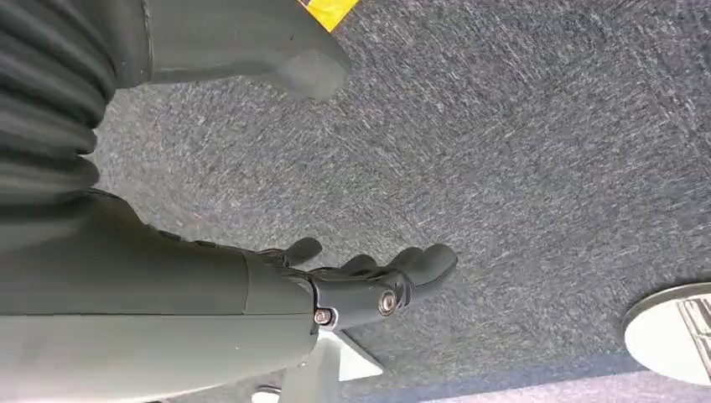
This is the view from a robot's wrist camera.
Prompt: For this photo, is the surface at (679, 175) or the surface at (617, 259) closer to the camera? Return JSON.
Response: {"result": "surface at (679, 175)"}

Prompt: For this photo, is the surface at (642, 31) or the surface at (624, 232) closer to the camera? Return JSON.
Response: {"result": "surface at (642, 31)"}

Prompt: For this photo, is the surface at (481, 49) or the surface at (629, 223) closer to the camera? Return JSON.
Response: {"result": "surface at (481, 49)"}

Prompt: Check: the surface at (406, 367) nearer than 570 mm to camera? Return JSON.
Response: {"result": false}

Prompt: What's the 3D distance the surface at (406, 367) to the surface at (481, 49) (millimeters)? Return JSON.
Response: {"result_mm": 1039}

